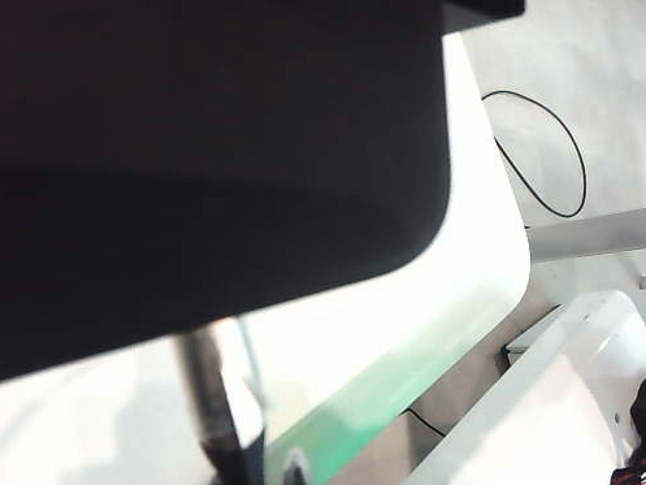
(1) Based on this photo, what's the distance between the spot at (627, 139) and the spot at (347, 31)?
a: 1.365 metres
b: 2.312 metres
Solution: b
(2) Can you tell how far the spot at (601, 479) is from the camera?
a: 0.651 metres
b: 0.158 metres
c: 0.321 metres
Solution: c
(3) I'm trying to figure out if the spot at (142, 424) or the spot at (644, 26) is closer to the camera. Which?
a: the spot at (644, 26)
b: the spot at (142, 424)
Solution: b
